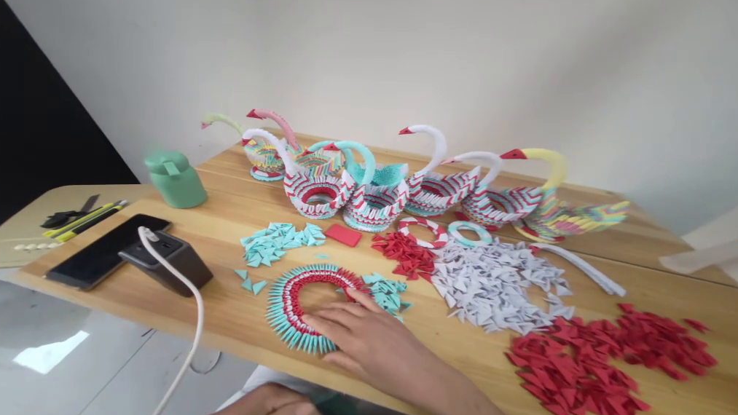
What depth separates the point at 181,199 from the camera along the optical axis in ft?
1.196

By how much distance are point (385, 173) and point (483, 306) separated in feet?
1.230

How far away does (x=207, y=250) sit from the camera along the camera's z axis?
33.7 centimetres

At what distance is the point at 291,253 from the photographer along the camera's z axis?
0.379 m

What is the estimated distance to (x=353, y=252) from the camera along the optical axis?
41.5 cm

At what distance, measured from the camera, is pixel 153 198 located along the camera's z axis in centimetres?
40.8

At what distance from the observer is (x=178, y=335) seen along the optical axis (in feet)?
0.805

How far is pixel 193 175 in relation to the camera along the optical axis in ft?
1.196

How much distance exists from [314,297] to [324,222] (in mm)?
184

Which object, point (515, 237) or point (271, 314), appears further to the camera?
point (515, 237)

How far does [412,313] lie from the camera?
356 mm

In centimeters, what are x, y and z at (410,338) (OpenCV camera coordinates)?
(4.1, 18.2, 25.6)

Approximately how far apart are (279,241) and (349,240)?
13.1 centimetres

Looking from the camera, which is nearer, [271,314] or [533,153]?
[271,314]

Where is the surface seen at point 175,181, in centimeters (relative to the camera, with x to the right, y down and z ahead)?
(-33.3, -6.0, 33.5)

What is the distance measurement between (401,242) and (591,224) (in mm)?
363

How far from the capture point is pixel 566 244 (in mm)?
578

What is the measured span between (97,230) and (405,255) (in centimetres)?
54.7

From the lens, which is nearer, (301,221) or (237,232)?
(237,232)

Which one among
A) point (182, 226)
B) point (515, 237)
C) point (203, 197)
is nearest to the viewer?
point (182, 226)

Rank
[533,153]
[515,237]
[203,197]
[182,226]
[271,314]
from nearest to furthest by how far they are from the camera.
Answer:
[271,314] < [182,226] < [203,197] < [533,153] < [515,237]

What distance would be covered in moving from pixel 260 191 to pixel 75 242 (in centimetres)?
33.7

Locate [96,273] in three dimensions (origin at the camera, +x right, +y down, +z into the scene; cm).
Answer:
(-39.9, 13.2, 26.1)
